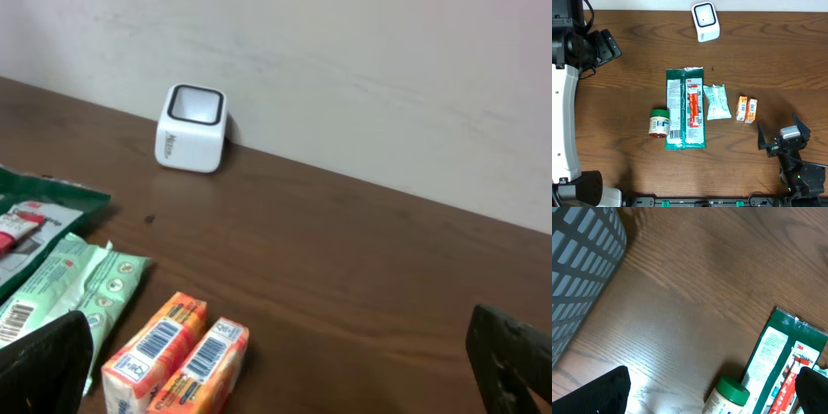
- How far apart are the fingertips and the jar @ column 727, row 397?
- 27.5 centimeters
